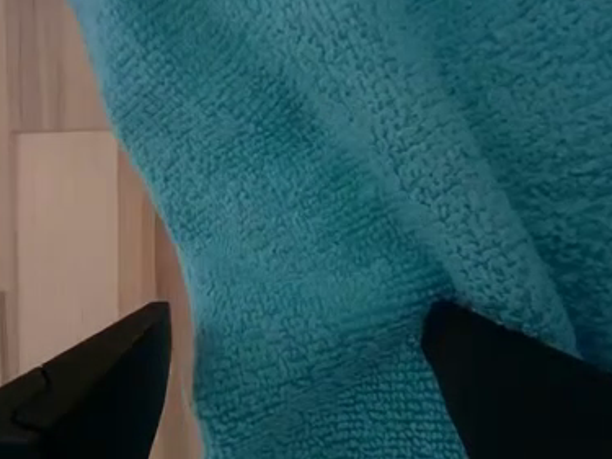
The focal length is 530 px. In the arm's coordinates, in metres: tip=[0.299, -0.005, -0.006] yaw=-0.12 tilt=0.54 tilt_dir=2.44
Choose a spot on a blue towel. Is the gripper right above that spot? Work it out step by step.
Blue towel: pixel (464, 123)
Going straight down, the gripper lands at: (326, 326)
Gap right in the picture ≈ 0.027 m
Gap up in the picture ≈ 0.043 m
Picture right, in the arm's axes = (cos(yaw), sin(yaw)) = (cos(-0.12), sin(-0.12)) = (0.993, -0.120)
Picture up, in the arm's axes = (-sin(yaw), cos(yaw)) = (0.120, 0.993)
Move = gap right × picture right + gap up × picture up = 0.027 × (0.993, -0.120) + 0.043 × (0.120, 0.993) = (0.032, 0.039) m
Goal = tip + move = (0.299, -0.005) + (0.032, 0.039) = (0.331, 0.034) m
Length of the move = √(0.032² + 0.039²) = 0.050 m
Lined up (within 0.02 m)? 0.050 ≥ 0.02, so no
